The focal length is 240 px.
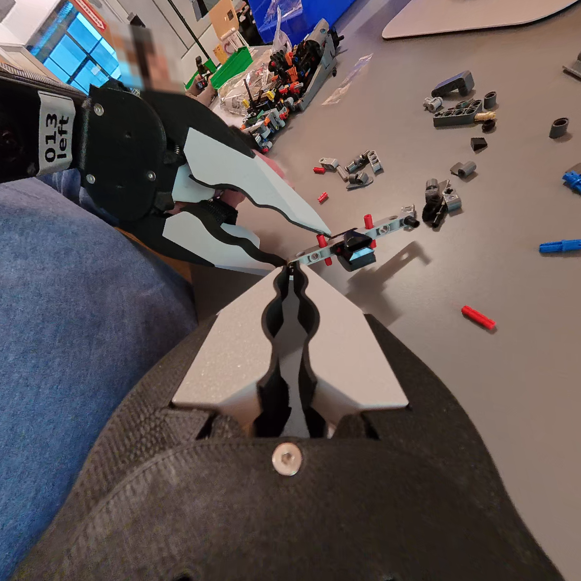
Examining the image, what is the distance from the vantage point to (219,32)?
1870 millimetres

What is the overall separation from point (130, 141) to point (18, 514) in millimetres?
194

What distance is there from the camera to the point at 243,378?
70 mm

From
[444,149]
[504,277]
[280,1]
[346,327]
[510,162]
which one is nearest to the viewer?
[346,327]

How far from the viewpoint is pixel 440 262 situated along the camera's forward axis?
0.15 metres

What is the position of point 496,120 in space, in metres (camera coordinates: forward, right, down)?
(0.177, 0.150, -0.124)

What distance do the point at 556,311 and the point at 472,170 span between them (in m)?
0.11

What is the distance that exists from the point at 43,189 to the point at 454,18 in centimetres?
43.4

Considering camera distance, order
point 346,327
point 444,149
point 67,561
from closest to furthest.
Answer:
1. point 67,561
2. point 346,327
3. point 444,149

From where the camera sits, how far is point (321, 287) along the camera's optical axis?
0.363 ft

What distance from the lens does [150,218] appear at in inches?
6.44

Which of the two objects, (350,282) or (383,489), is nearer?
(383,489)

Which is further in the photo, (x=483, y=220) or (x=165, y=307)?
(x=165, y=307)

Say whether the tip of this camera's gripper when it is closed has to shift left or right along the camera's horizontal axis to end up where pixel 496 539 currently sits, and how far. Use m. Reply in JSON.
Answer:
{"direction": "right", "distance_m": 0.033}

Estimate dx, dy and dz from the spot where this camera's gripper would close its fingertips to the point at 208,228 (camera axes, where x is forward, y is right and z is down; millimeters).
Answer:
(10, -55, -27)

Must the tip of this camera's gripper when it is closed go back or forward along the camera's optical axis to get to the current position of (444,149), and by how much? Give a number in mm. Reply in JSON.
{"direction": "forward", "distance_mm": 39}

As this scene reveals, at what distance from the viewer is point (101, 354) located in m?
0.16

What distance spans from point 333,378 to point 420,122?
0.25 metres

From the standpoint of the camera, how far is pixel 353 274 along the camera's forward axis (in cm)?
18.4

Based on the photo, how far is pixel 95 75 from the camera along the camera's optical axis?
4335mm

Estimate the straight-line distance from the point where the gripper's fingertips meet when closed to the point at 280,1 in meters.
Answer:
0.72

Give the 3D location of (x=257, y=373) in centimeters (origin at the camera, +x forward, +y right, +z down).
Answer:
(7.1, -1.0, 2.4)

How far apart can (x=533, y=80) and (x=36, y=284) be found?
1.195 ft

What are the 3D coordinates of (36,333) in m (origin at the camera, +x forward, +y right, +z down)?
(0.137, -0.143, 0.024)

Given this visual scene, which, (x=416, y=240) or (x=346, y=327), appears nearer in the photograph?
(x=346, y=327)

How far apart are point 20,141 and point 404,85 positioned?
0.32m

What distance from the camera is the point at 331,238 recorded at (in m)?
0.16
